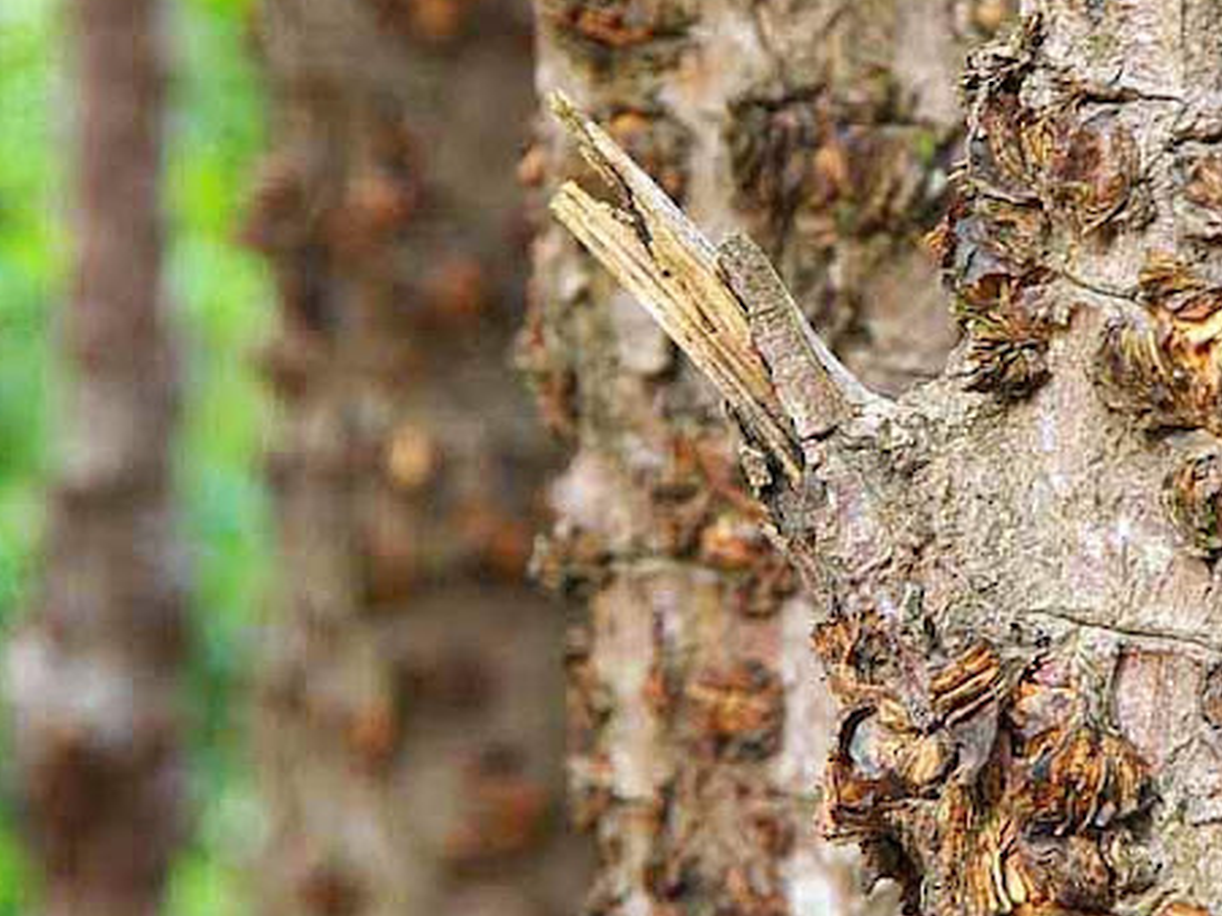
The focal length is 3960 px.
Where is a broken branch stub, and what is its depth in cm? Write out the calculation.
Pixel: (711, 302)
Edges: (551, 96), (827, 432)
Size in the image = √((827 − 551)² + (432 − 96)²) = 435 px
Actual size ≈ 10.0 cm
Distance from the camera = focal length × actual size / size in the image = 3960 × 10.0 / 435 = 91.0 cm
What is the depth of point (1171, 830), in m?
0.83
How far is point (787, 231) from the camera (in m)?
1.10
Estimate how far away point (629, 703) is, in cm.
116.5
